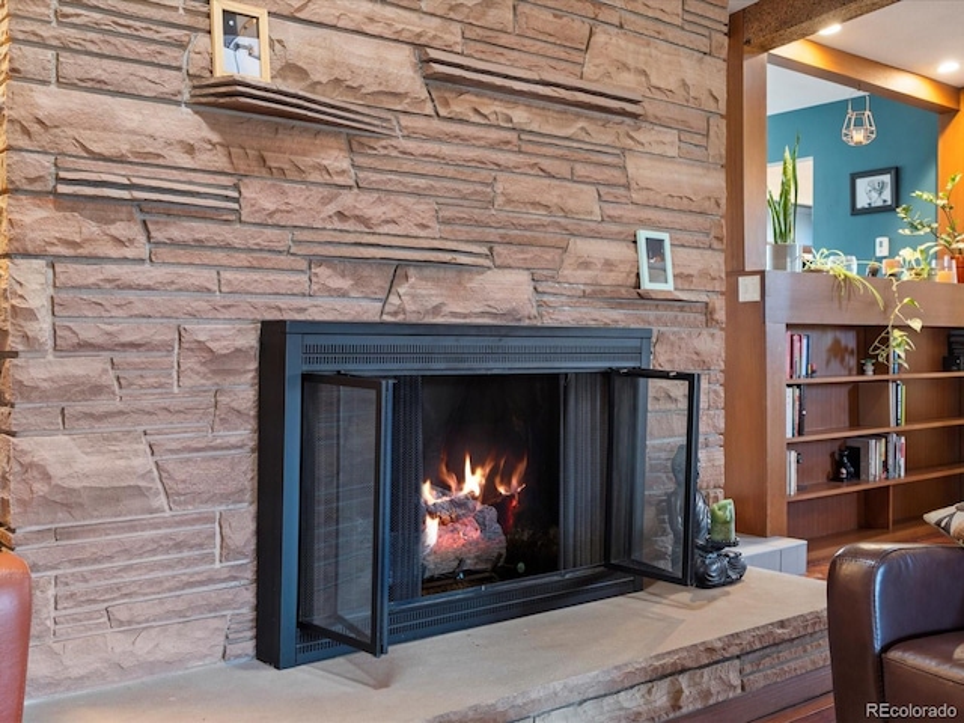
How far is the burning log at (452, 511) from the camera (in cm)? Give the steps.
Edge pixels: (427, 515), (478, 501)
True size ≈ 15.0 cm
Size in pixels = √((478 - 427)² + (515 - 501)²) = 53 px
Focal length ≈ 940 px
Depth = focal length · true size / size in pixels = 940 · 15.0 / 53 = 266.0 cm
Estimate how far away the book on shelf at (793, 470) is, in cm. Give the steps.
Edge pixels: (793, 449), (793, 496)
True size ≈ 22.9 cm
Size in pixels = 496 - 449 = 47 px
Depth = focal length · true size / size in pixels = 940 · 22.9 / 47 = 458.0 cm
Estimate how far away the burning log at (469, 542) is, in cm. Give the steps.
Edge pixels: (424, 555), (505, 554)
True size ≈ 23.5 cm
Size in pixels = √((505 - 424)² + (555 - 554)²) = 81 px
Depth = focal length · true size / size in pixels = 940 · 23.5 / 81 = 272.7 cm
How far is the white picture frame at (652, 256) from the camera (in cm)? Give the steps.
Edge pixels: (652, 230), (657, 290)
True size ≈ 19.8 cm
Size in pixels = √((657 - 652)² + (290 - 230)²) = 60 px
Depth = focal length · true size / size in pixels = 940 · 19.8 / 60 = 310.2 cm
